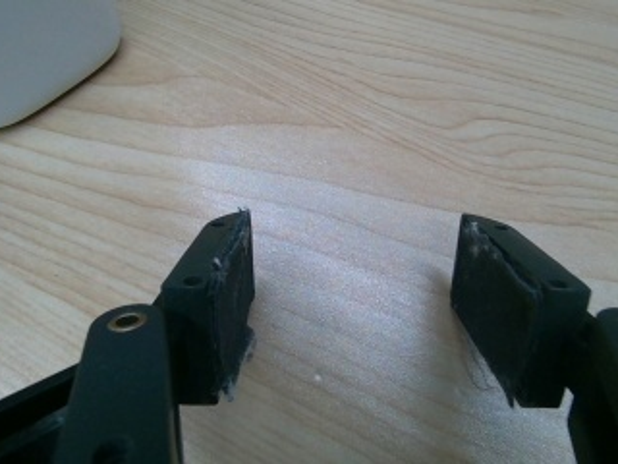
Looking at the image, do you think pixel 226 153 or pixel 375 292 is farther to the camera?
pixel 226 153

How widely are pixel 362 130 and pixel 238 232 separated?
6.7 cm

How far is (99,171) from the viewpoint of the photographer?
0.13 m

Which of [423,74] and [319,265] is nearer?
[319,265]

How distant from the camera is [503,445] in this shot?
91mm

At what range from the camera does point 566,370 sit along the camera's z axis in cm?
6.6

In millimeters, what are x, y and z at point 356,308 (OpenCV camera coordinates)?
(12, 19, 107)

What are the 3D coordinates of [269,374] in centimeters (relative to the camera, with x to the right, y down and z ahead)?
(-0.9, 3.4, 10.0)

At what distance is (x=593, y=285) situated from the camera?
109 mm

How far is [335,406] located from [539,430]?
0.05 m

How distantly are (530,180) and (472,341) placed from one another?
5.5 cm

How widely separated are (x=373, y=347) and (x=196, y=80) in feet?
0.36

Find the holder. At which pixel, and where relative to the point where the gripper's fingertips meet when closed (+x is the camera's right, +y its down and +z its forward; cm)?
[2, 58], offset (-9.9, -5.6, 0.9)

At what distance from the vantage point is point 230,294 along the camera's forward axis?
0.08 m

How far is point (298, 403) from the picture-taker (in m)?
0.10

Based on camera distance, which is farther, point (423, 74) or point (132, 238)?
point (423, 74)

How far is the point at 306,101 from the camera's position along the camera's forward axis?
0.467 ft

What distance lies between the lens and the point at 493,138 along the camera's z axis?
5.25 inches
